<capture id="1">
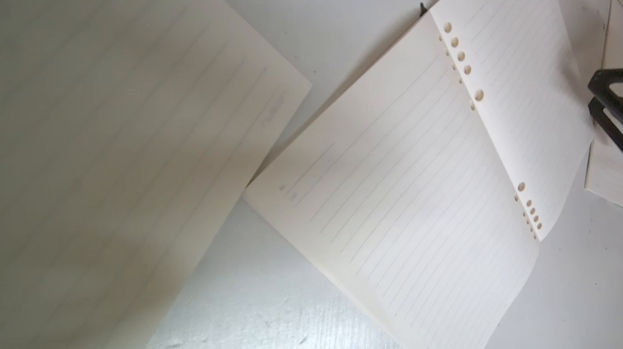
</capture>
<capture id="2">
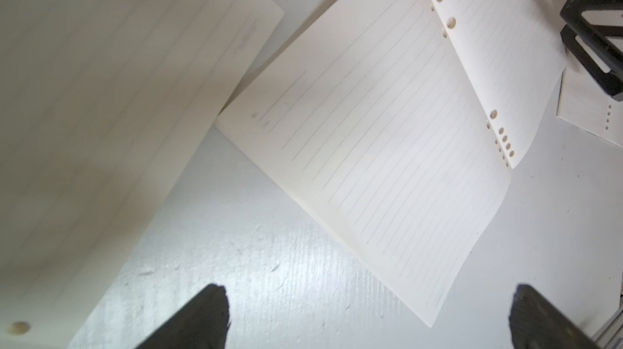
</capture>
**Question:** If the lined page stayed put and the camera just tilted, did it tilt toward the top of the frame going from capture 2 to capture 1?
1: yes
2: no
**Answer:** 1

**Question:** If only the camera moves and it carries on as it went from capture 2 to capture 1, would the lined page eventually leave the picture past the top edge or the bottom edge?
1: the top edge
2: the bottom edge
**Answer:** 2

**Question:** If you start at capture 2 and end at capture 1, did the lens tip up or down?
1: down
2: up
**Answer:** 2

